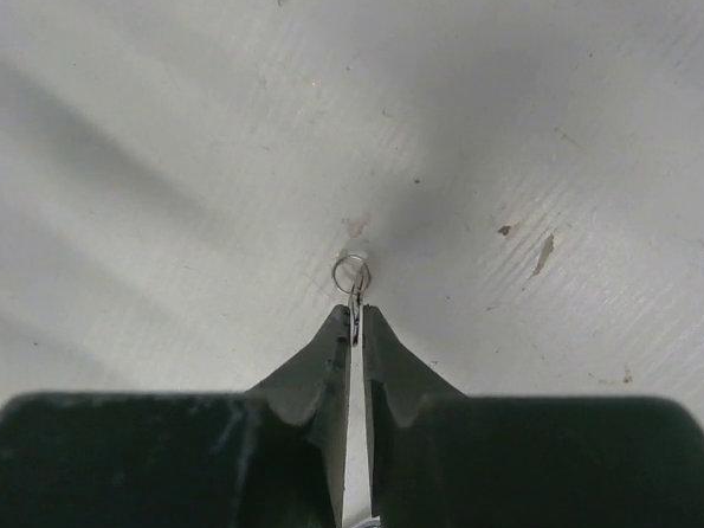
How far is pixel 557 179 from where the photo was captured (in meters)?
0.15

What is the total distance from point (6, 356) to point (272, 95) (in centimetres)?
18.2

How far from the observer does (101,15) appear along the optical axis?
169 mm

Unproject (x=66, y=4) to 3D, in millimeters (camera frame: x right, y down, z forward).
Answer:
(-106, -96, 171)

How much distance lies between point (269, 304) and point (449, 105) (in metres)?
0.10

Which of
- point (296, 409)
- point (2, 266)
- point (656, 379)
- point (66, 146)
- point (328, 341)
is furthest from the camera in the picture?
point (2, 266)

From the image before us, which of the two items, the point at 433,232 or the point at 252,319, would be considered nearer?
the point at 433,232

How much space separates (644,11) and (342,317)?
0.13 meters

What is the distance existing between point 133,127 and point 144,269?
0.188ft

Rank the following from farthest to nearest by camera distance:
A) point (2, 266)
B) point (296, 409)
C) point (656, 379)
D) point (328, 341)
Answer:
1. point (2, 266)
2. point (656, 379)
3. point (328, 341)
4. point (296, 409)

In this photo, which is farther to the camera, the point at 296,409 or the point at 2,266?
the point at 2,266

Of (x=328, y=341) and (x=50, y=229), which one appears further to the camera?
(x=50, y=229)

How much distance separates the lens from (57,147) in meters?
0.19

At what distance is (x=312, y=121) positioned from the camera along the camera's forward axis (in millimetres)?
165

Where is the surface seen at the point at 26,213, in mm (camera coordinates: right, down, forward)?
(-139, -22, 198)

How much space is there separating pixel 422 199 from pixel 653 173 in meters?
0.08

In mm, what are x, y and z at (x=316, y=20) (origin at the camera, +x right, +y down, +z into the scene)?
(-12, -83, 156)

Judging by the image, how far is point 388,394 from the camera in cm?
7.8

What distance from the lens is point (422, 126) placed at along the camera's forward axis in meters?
0.16

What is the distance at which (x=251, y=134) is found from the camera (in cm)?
17.0

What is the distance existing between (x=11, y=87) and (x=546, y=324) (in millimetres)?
227

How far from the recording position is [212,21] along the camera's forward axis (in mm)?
162

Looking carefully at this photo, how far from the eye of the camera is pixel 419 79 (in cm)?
15.4
